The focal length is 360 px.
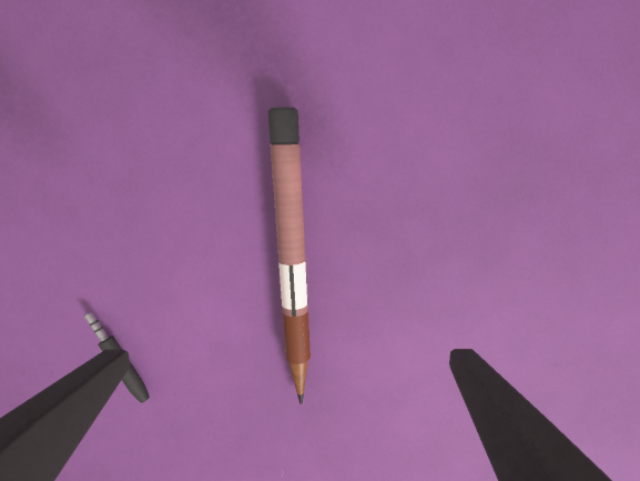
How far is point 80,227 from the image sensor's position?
0.491ft

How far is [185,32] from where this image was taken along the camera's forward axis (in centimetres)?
12.7

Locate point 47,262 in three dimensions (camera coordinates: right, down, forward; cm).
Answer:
(-11.4, 0.9, 15.5)

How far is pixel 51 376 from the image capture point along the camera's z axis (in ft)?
0.562

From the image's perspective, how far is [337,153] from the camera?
0.136 m

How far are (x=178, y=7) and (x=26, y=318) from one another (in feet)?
0.475

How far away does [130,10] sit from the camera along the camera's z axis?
126 millimetres

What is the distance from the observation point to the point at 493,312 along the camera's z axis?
0.494 ft

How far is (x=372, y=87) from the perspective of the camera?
128mm

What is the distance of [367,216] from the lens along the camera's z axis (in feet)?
0.465

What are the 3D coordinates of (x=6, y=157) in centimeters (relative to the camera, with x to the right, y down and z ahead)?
(-12.1, -3.2, 14.3)

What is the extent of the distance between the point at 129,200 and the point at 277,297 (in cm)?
7.1

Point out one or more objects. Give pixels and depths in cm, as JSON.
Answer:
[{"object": "plug", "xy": [111, 342], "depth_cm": 15.9}, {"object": "pen", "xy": [291, 239], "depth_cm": 13.5}]
